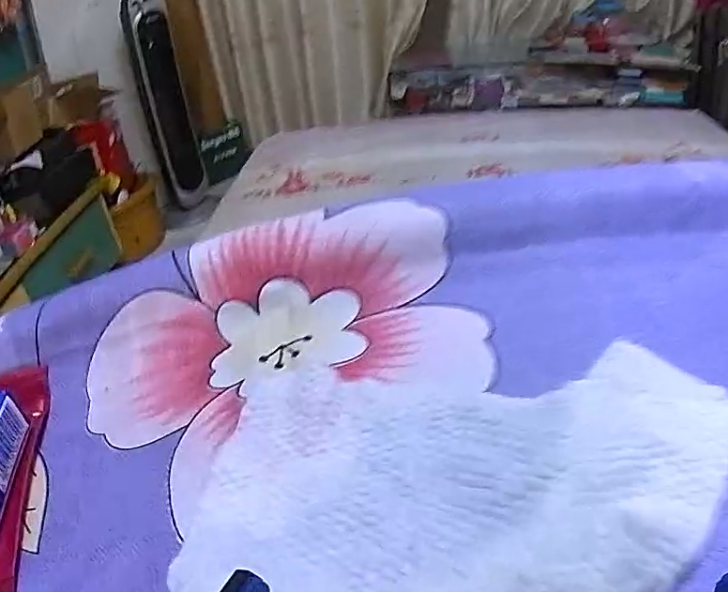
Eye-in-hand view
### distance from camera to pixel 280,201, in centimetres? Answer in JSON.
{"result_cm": 174}

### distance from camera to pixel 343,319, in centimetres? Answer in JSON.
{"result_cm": 22}

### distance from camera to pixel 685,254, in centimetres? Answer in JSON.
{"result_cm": 22}

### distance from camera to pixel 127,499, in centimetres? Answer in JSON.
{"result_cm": 17}

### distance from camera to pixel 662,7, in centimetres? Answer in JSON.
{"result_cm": 216}

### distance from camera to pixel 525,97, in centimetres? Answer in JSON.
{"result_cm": 216}

